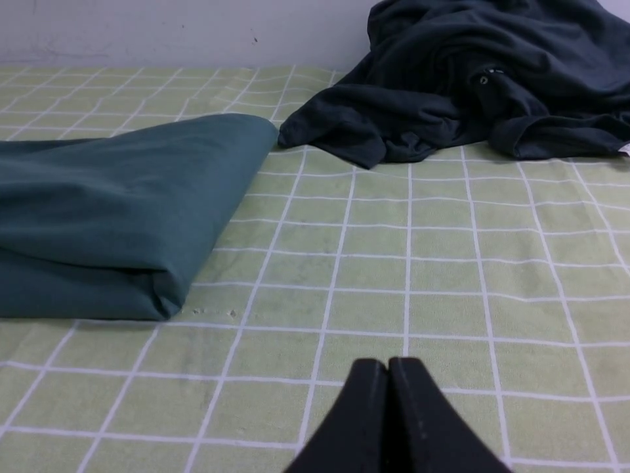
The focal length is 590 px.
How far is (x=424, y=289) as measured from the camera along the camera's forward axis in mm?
395

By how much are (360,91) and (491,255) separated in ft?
0.780

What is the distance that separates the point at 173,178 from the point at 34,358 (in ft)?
0.462

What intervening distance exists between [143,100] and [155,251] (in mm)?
364

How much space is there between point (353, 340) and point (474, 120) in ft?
1.075

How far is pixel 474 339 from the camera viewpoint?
35.4cm

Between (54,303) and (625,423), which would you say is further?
(54,303)

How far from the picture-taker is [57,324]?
378 millimetres

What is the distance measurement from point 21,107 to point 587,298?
604 millimetres

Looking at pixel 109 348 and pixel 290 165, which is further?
pixel 290 165

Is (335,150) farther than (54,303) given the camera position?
Yes

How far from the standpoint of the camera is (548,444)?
11.46 inches

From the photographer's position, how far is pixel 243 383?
329 millimetres

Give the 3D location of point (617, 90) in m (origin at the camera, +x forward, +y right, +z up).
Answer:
(0.558, 0.292, 0.141)

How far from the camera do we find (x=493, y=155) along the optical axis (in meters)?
0.557

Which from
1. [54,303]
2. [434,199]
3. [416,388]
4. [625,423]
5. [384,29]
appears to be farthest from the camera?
[384,29]

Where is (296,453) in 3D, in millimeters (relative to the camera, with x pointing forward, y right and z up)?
(290, -9, -106)

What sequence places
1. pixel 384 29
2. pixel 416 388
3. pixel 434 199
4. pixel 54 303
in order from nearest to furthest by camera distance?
pixel 416 388, pixel 54 303, pixel 434 199, pixel 384 29

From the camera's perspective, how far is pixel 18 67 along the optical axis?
0.792 metres

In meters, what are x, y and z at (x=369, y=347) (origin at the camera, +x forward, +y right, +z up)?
(0.351, 0.032, -0.066)

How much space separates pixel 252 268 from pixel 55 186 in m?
0.134

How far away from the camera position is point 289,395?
321 millimetres

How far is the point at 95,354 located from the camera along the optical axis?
0.352m
